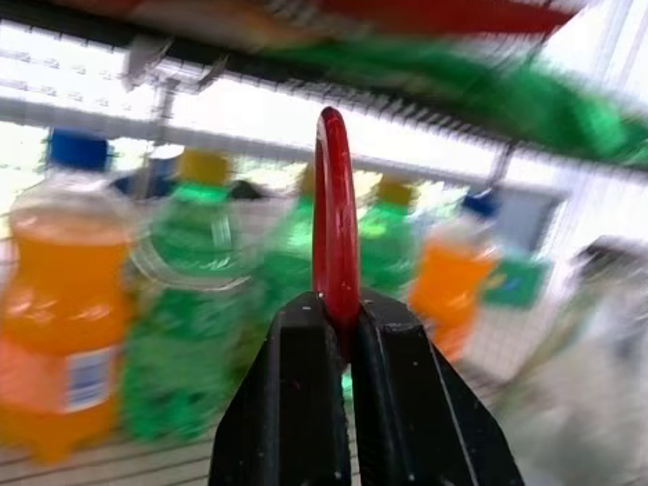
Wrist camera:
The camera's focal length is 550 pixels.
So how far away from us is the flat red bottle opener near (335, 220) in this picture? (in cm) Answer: 8.9 centimetres.
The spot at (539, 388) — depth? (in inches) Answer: Estimated at 6.9 inches.
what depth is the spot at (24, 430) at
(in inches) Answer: Looks like 9.9 inches.
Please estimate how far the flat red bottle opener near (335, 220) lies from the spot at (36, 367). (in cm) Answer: That's roughly 20.8 centimetres.
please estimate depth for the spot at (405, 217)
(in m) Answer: 0.352 metres from the camera.
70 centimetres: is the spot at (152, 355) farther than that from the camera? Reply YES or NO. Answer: NO
